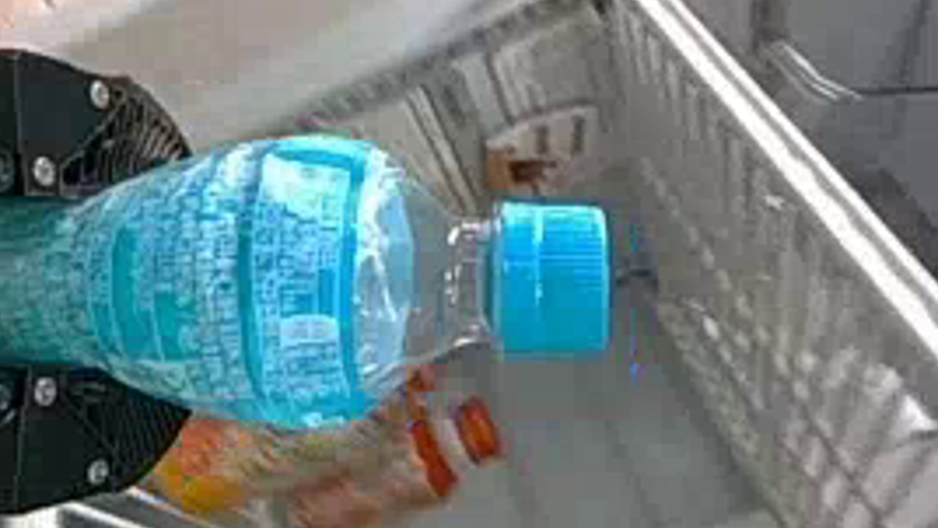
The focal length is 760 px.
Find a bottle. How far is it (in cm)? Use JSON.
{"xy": [267, 274], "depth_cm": 12.7}
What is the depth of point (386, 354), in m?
0.139
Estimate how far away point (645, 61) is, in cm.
34.4
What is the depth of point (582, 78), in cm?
41.9
